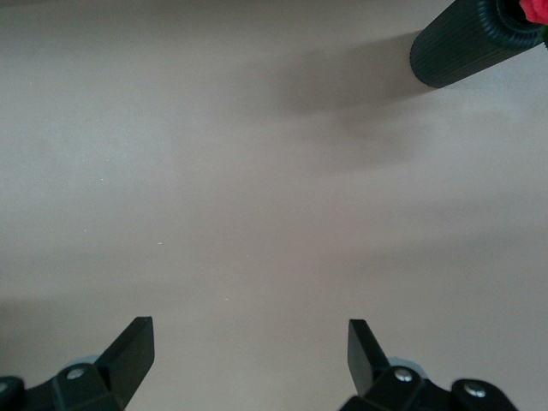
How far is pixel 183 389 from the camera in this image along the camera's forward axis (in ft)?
2.005

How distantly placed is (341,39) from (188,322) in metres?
0.544

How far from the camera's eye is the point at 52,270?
0.580 metres

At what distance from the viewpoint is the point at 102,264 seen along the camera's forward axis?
57.8 cm

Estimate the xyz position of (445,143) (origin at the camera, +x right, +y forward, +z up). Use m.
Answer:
(0.281, 0.545, 0.105)

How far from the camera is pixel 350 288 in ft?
1.907

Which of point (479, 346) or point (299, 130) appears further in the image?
point (479, 346)

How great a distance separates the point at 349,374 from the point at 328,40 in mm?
580

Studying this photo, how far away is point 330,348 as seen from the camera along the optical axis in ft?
1.960

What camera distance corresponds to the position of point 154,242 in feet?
1.878

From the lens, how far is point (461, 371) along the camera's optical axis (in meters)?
0.602

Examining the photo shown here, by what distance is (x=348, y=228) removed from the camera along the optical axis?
1.858 ft

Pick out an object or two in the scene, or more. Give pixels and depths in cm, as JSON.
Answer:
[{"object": "dark ribbed cylinder", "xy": [467, 44], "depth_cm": 38.7}]

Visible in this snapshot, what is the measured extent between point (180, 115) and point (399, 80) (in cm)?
36.0

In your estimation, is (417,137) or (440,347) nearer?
(417,137)

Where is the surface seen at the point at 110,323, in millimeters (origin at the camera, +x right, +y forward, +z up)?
(-298, 594, -210)

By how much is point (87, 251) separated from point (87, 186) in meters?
0.114

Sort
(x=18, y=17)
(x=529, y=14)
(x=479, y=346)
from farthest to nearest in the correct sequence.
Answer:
(x=479, y=346) > (x=18, y=17) > (x=529, y=14)
